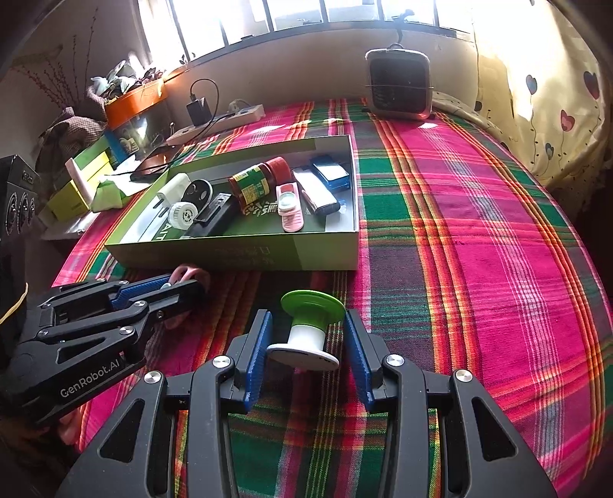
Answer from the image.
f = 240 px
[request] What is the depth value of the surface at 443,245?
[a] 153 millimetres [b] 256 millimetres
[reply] a
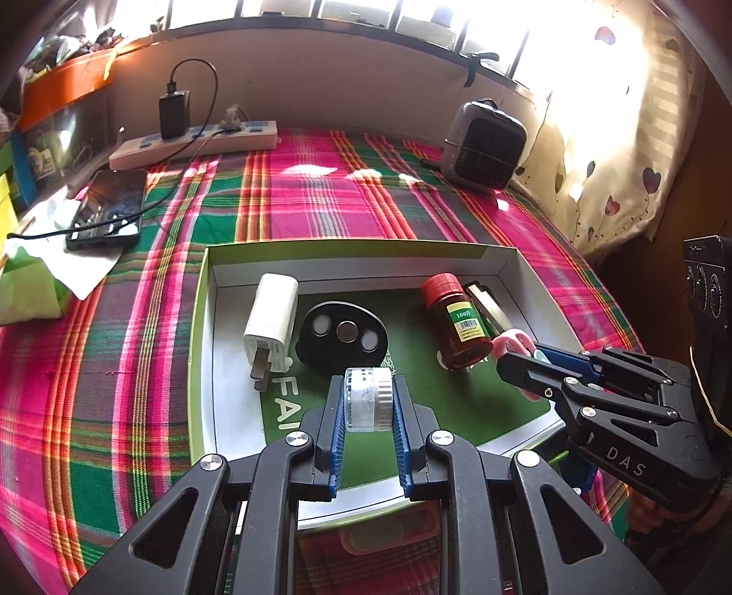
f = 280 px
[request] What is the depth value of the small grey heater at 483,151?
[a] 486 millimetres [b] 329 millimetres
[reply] b
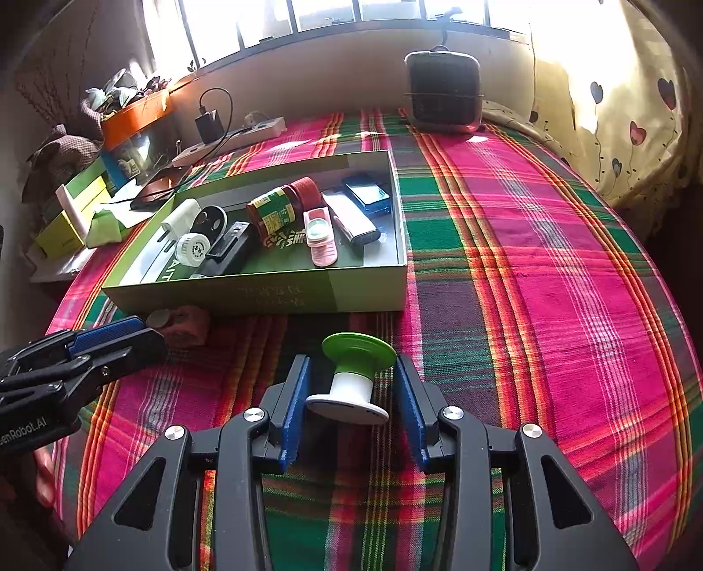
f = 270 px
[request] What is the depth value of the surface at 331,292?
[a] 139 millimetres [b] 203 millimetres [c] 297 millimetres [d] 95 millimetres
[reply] a
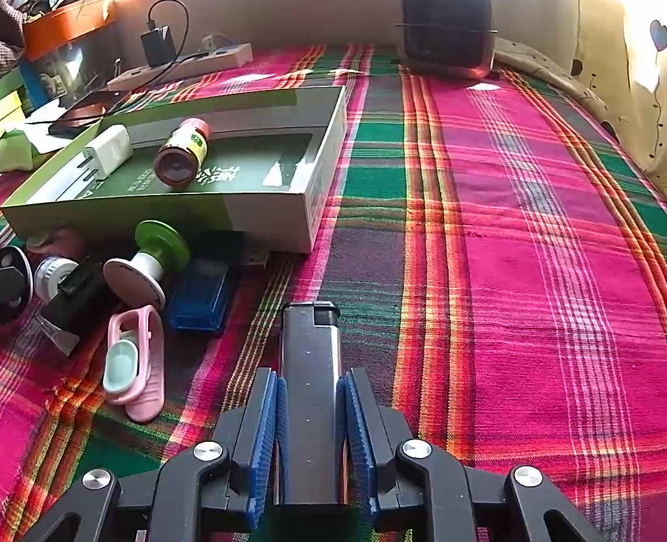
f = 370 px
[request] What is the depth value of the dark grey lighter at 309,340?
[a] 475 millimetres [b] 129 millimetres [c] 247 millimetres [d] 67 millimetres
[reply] b
